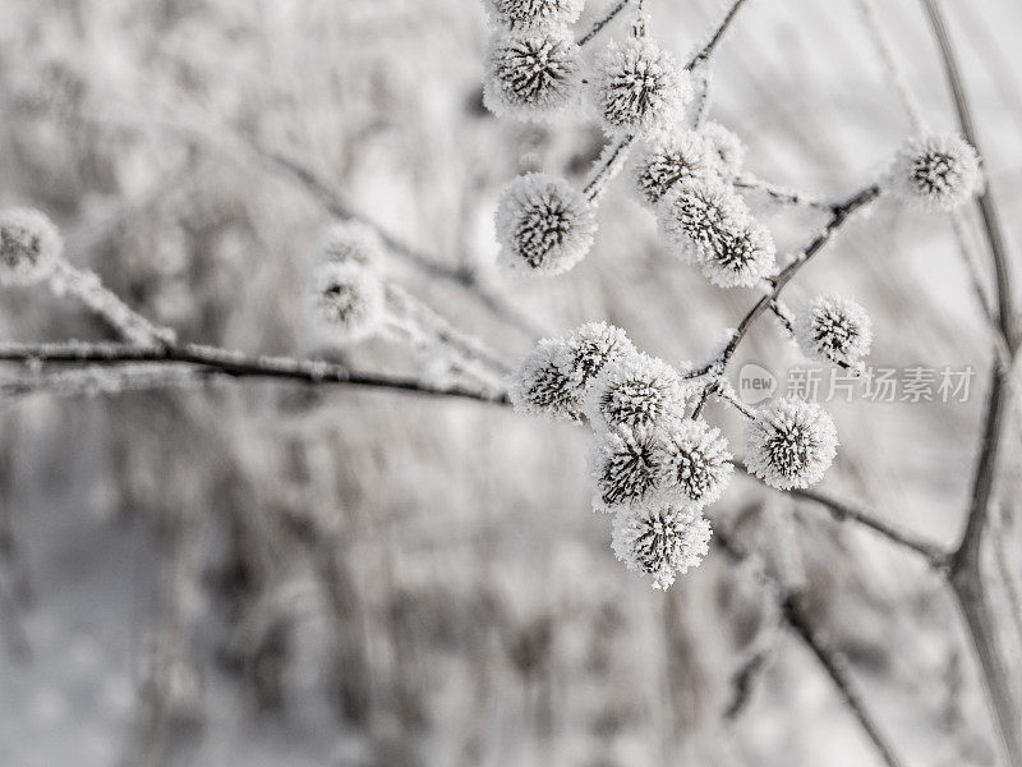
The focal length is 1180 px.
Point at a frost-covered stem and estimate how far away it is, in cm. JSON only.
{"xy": [400, 246], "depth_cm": 43.9}
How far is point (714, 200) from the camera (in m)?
0.263
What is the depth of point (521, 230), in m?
0.269
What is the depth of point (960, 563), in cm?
33.2
